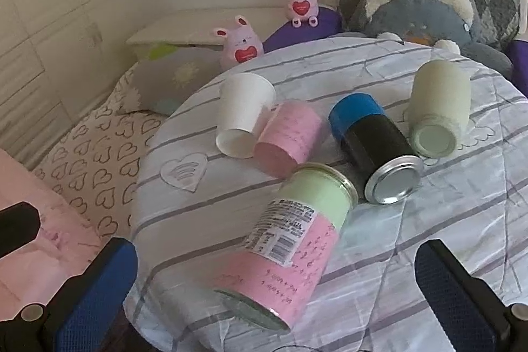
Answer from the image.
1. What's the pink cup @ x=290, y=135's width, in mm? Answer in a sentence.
Width-wise, the pink cup @ x=290, y=135 comes in at 53 millimeters.
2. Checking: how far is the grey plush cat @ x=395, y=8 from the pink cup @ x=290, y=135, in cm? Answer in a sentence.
The direct distance between the grey plush cat @ x=395, y=8 and the pink cup @ x=290, y=135 works out to 80.7 centimeters.
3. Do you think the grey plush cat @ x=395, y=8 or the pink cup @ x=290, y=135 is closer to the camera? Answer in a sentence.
In this photo, of the grey plush cat @ x=395, y=8 and the pink cup @ x=290, y=135, the one closer to the camera is the pink cup.
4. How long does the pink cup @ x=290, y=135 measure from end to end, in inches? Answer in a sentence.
The span of the pink cup @ x=290, y=135 along its longest direction is 3.4 inches.
